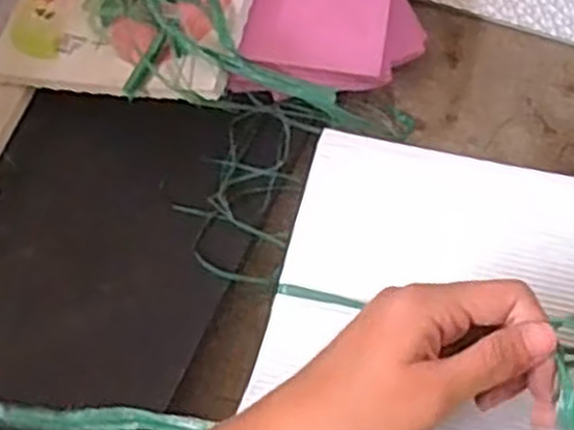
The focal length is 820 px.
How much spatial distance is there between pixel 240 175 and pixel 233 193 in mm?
15

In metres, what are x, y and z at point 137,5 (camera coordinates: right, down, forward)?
(-0.106, -0.155, 0.609)

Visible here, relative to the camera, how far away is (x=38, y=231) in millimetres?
621

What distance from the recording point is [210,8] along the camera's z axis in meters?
0.592

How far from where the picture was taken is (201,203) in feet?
2.073

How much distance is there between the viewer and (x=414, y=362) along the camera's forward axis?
0.959 feet

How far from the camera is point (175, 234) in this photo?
0.626 meters

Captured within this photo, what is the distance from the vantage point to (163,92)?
589 mm

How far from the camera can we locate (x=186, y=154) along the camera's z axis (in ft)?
2.091

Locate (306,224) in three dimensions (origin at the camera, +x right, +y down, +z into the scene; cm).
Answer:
(1.2, 0.3, 39.9)

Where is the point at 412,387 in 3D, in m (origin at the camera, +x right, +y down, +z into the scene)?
(0.045, 0.058, 0.287)

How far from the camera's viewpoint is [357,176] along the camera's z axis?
40.3cm

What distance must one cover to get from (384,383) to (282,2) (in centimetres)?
39.0

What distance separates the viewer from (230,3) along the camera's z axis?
586 mm
